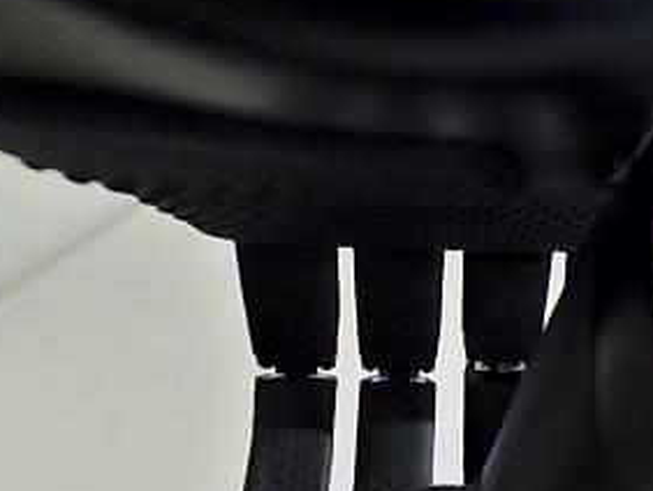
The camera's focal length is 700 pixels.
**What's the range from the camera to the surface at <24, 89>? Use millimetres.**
I'd say 68 millimetres.

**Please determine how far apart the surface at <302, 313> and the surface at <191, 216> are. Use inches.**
About 1.3 inches.

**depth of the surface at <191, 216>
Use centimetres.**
The camera is 13.3 centimetres from the surface at <191, 216>.

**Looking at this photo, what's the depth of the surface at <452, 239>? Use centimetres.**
12.7 centimetres, roughly.

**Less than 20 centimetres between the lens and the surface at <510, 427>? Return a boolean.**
True

